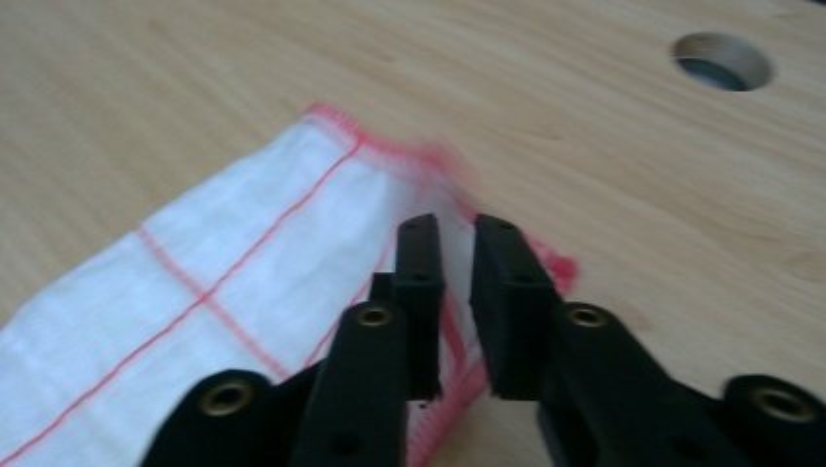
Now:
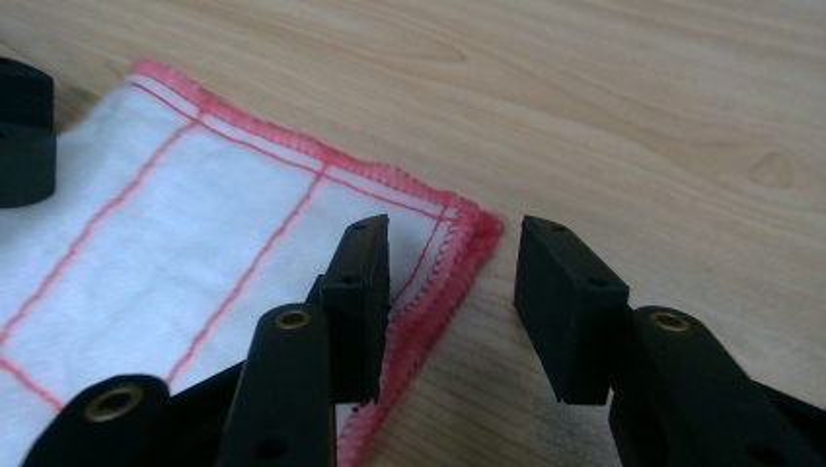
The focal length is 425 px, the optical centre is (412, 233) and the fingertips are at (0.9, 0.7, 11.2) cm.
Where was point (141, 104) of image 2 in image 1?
[316, 136]
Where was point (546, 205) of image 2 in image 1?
[612, 261]
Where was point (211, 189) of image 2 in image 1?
[360, 205]
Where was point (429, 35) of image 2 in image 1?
[533, 115]
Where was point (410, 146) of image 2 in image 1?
[513, 201]
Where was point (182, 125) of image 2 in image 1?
[344, 154]
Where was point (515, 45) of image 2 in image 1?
[601, 133]
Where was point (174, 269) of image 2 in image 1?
[331, 265]
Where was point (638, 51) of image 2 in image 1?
[702, 153]
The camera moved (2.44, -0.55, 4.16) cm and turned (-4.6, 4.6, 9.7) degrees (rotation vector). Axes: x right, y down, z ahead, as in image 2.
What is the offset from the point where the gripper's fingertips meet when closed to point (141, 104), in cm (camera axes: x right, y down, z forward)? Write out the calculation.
Same point in image 1: (316, 136)
Lens distortion: small
With the camera's turn undone = (316, 136) rotated by (4.6, -4.6, -9.7) degrees = (258, 118)
Disparity in x = 258 - 141 = 117 px
Pixels from centre = 258 - 412 = -154 px
Depth = (focal length × move right - pixels from centre × move ahead) / disparity = (425 × 2.44 - (-154) × 4.16) / 117 = (1037 - (-640.64)) / 117 = 1677.64 / 117 = 14.3 cm
Right of the camera = (x - centre x) × depth / focal length = (141 - 412) × 14.3 / 425 = -9.1 cm
Down from the camera = (y - centre y) × depth / focal length = (104 - 233) × 14.3 / 425 = -4.3 cm
From the fingertips = (right, down, depth) - fingertips = (-9.1, -4.3, 14.3) - (0.9, 0.7, 11.2) = (-10.0, -5.0, 3.1) cm
Would the fingertips close on that exact spot? no
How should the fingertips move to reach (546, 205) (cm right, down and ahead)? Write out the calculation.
Same point in image 1: (612, 261)
Lens distortion: small, but the shift is too small to rely on once the turn is undone
Estimated depth ≈ 12.6 cm
Right of the camera = (x - centre x) × depth / focal length = (546 - 412) × 12.6 / 425 = 4.0 cm
Down from the camera = (y - centre y) × depth / focal length = (205 - 233) × 12.6 / 425 = -0.8 cm
From the fingertips = (right, down, depth) - fingertips = (4.0, -0.8, 12.6) - (0.9, 0.7, 11.2) = (3.1, -1.5, 1.4) cm
Would the fingertips close on that exact spot? no
